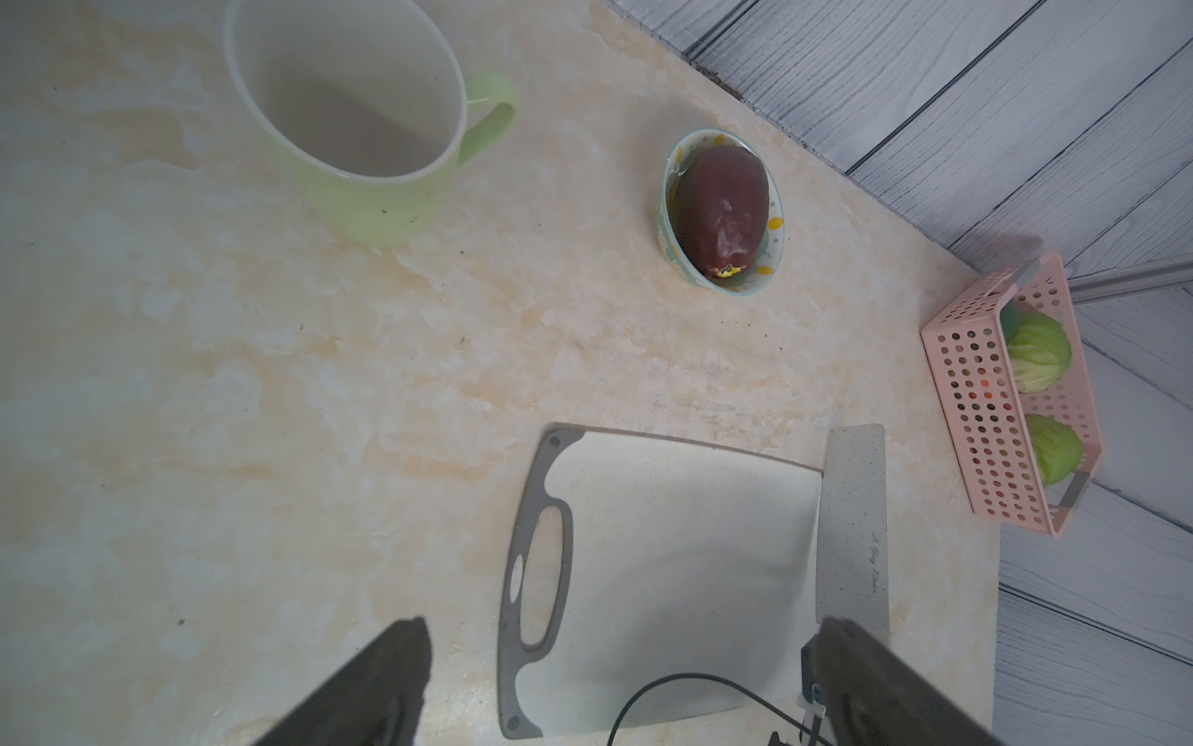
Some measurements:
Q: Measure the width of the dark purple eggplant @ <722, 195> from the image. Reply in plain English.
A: About 69 mm.
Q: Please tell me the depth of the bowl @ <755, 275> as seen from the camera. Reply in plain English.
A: 340 mm or so.
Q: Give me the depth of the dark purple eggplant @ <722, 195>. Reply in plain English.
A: The dark purple eggplant @ <722, 195> sits about 295 mm away.
